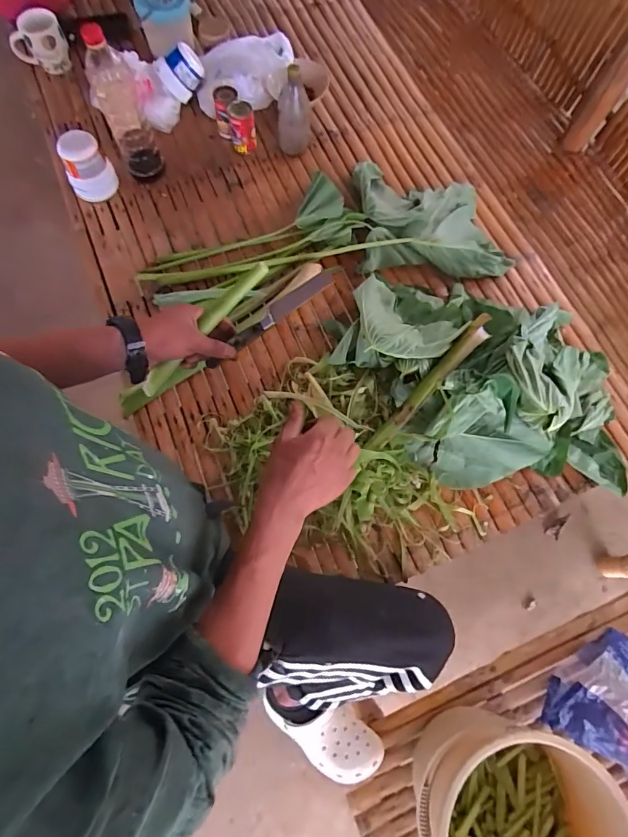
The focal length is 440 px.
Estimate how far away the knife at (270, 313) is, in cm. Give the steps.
Edge pixels: (206, 364), (333, 270)
True size across the view ≈ 21.7 cm
Apparent size = √((333 − 206)² + (364 − 270)²) = 158 px
Distance from the camera = focal length × true size ÷ apparent size = 440 × 21.7 ÷ 158 = 60.4 cm
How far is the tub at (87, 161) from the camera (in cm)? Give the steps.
Edge pixels: (67, 131), (105, 201)
True size across the view ≈ 16.6 cm
Apparent size = √((105 − 67)² + (201 − 131)²) = 80 px
Distance from the camera = focal length × true size ÷ apparent size = 440 × 16.6 ÷ 80 = 91.3 cm
